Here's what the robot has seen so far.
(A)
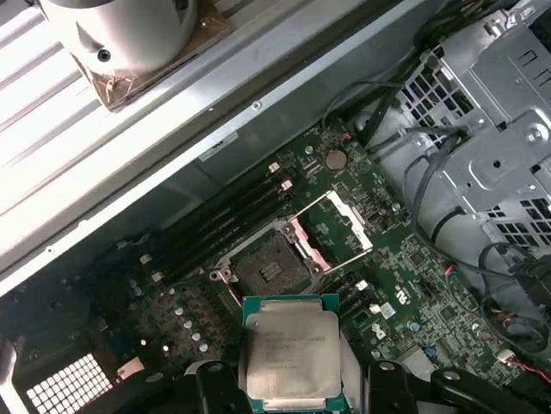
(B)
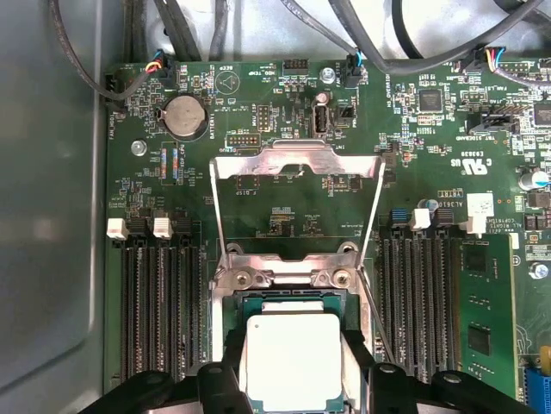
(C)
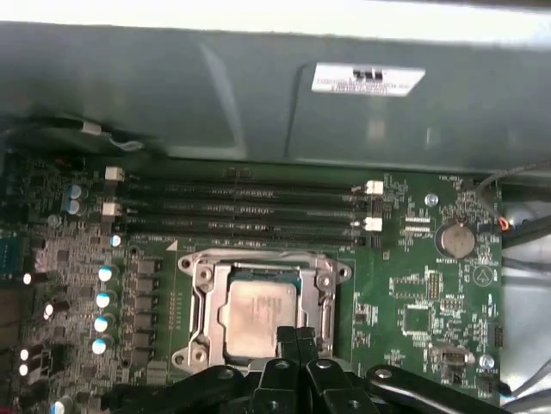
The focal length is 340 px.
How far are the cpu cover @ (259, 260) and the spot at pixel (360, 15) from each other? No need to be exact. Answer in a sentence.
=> The Euclidean distance from the cpu cover @ (259, 260) to the spot at pixel (360, 15) measures 16 cm.
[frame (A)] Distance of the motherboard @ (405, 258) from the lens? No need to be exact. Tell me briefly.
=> The depth of the motherboard @ (405, 258) is 33 cm.
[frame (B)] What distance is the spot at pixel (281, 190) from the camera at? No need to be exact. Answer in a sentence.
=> As far as I can tell, the spot at pixel (281, 190) is 17 cm from the camera.
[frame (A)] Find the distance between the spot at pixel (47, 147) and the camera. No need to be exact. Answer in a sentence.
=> The camera is separated from the spot at pixel (47, 147) by 37 cm.
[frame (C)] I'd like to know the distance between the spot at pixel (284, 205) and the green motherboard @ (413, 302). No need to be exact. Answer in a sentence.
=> distance from the spot at pixel (284, 205) to the green motherboard @ (413, 302) is roughly 10 cm
